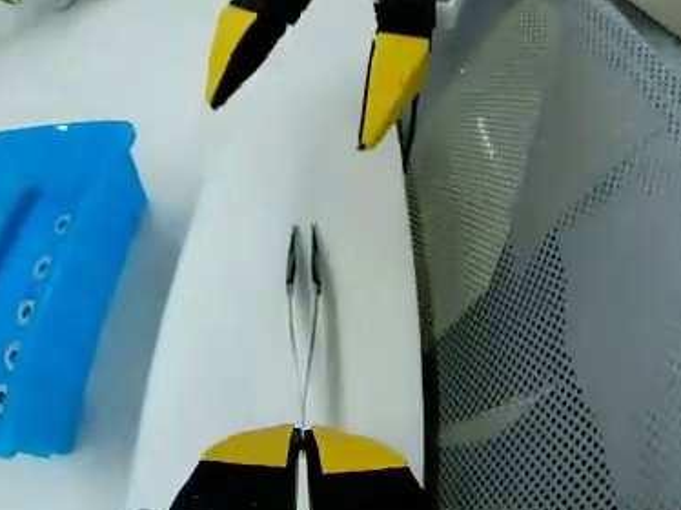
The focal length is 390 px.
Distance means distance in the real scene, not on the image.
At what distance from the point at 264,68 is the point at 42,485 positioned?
32.9cm

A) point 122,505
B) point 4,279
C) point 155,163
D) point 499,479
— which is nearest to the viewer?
point 122,505

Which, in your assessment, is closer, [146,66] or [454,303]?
[454,303]

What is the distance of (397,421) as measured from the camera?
0.152 metres

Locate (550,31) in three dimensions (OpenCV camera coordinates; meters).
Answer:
(0.133, -0.134, 0.182)

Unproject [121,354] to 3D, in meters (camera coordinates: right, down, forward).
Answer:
(-0.101, 0.048, 0.154)

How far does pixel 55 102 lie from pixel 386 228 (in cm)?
31.2

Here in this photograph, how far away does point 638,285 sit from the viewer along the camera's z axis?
5.34 inches

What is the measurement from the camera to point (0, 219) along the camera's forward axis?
0.171m

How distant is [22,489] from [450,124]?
13.36 inches

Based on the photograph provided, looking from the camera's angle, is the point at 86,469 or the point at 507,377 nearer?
the point at 86,469

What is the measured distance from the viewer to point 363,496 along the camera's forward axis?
7.2cm

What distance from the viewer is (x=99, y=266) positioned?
15.3 centimetres

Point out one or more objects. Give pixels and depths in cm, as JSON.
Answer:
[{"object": "table", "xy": [197, 20], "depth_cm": 35.1}, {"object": "tweezers", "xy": [294, 274], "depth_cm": 18.6}, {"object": "blue container", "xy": [70, 175], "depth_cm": 18.7}]

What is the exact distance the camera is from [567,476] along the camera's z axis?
0.374ft

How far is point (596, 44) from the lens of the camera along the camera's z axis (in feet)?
0.503

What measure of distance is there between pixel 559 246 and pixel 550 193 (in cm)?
3.2

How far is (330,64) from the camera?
0.990ft
